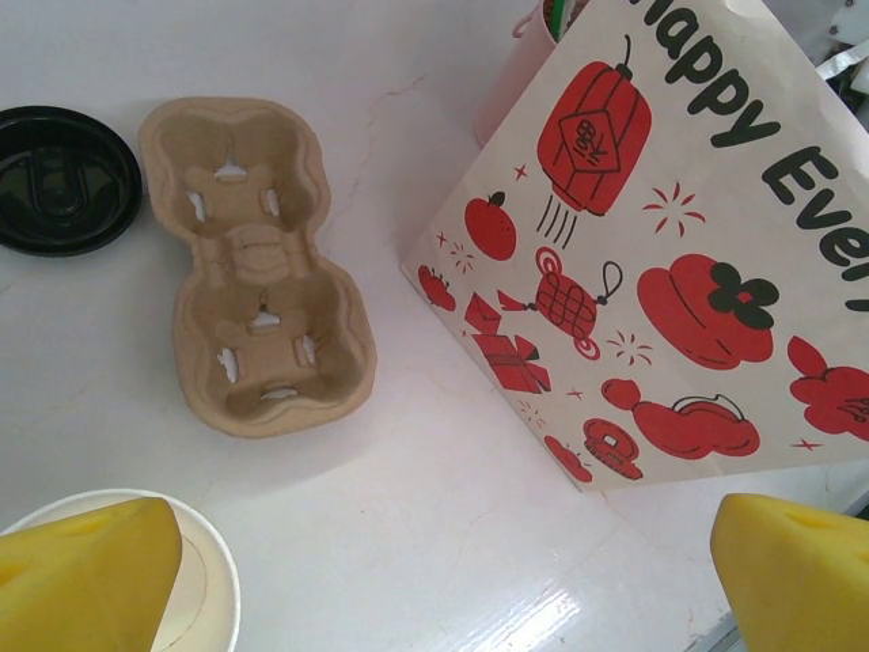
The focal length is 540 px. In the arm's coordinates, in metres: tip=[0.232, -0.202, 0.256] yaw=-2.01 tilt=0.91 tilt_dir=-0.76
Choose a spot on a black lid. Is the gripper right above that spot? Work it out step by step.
Black lid: at (71, 177)
Going straight down, the gripper lands at: (286, 543)
Offset right in the picture ≈ -0.148 m
Offset up in the picture ≈ 0.203 m
Picture right, in the arm's axes = (cos(yaw), sin(yaw)) = (cos(-2.01), sin(-2.01)) = (-0.425, -0.905)
Picture up, in the arm's axes = (-sin(yaw), cos(yaw)) = (0.905, -0.425)
Move = offset right * picture right + offset up * picture up = -0.148 * (-0.425, -0.905) + 0.203 * (0.905, -0.425) = (0.247, 0.048) m
New position = tip + move = (0.232, -0.202) + (0.247, 0.048) = (0.479, -0.154) m
Distance to move = sqrt(0.247^2 + 0.048^2) = 0.252 m
Lined up (within 0.02 m)? 0.252 >= 0.02, so no
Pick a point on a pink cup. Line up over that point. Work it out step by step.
Pink cup: at (535, 46)
Going straight down, the gripper lands at: (286, 543)
Offset right in the picture ≈ 0.124 m
Offset up in the picture ≈ 0.317 m
Picture right, in the arm's axes = (cos(yaw), sin(yaw)) = (cos(-2.01), sin(-2.01)) = (-0.425, -0.905)
Picture up, in the arm's axes = (-sin(yaw), cos(yaw)) = (0.905, -0.425)
Move = offset right * picture right + offset up * picture up = 0.124 * (-0.425, -0.905) + 0.317 * (0.905, -0.425) = (0.234, -0.247) m
New position = tip + move = (0.232, -0.202) + (0.234, -0.247) = (0.466, -0.449) m
Distance to move = sqrt(0.234^2 + (-0.247)^2) = 0.340 m
Lined up to begin with (within 0.02 m)? 0.340 >= 0.02, so no
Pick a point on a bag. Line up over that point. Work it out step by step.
Bag: at (646, 254)
Going straight down, the gripper lands at: (286, 543)
Offset right in the picture ≈ 0.121 m
Offset up in the picture ≈ 0.113 m
Picture right, in the arm's axes = (cos(yaw), sin(yaw)) = (cos(-2.01), sin(-2.01)) = (-0.425, -0.905)
Picture up, in the arm's axes = (-sin(yaw), cos(yaw)) = (0.905, -0.425)
Move = offset right * picture right + offset up * picture up = 0.121 * (-0.425, -0.905) + 0.113 * (0.905, -0.425) = (0.051, -0.158) m
New position = tip + move = (0.232, -0.202) + (0.051, -0.158) = (0.283, -0.360) m
Distance to move = sqrt(0.051^2 + (-0.158)^2) = 0.166 m
Lined up to begin with (within 0.02 m)? 0.166 >= 0.02, so no
